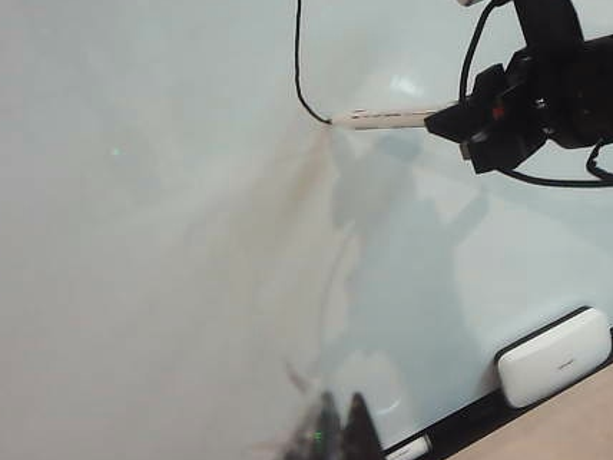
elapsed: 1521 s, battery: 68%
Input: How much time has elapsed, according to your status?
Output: 1521 s
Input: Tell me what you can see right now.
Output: A black robot arm holds a white marker at the end of a black line on a whiteboard, with a white rounded object at the lower right and the tips of a gripper at the bottom.
Input: The white rounded box at column 554, row 356 — how wide is it in reality?
Output: I'd say 0.065m.
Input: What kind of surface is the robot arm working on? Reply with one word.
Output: Whiteboard
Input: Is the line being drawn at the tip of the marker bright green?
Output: No, it's black.
